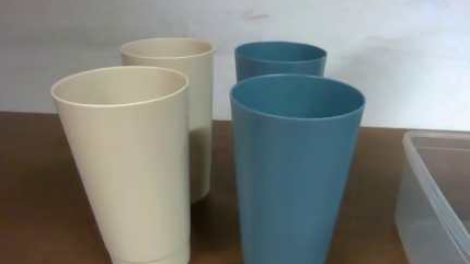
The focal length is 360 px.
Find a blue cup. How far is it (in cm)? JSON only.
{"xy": [319, 126], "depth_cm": 20.2}
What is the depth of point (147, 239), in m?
0.28
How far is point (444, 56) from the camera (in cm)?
55.7
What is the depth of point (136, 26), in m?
0.56
